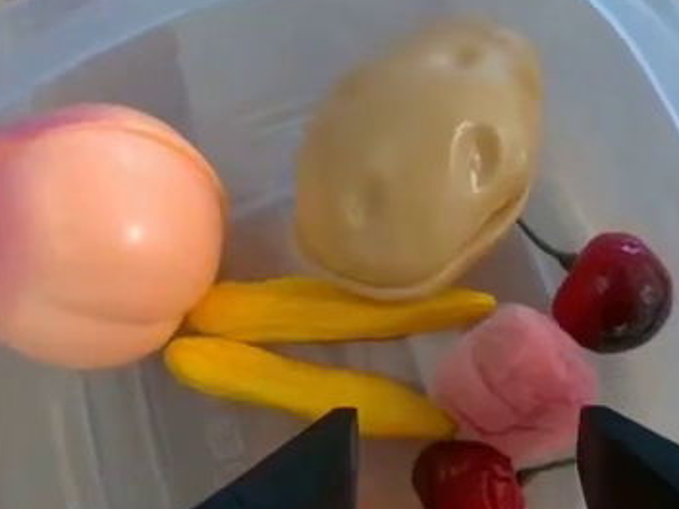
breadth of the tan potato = 44 millimetres
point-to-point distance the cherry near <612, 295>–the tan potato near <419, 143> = 46 millimetres
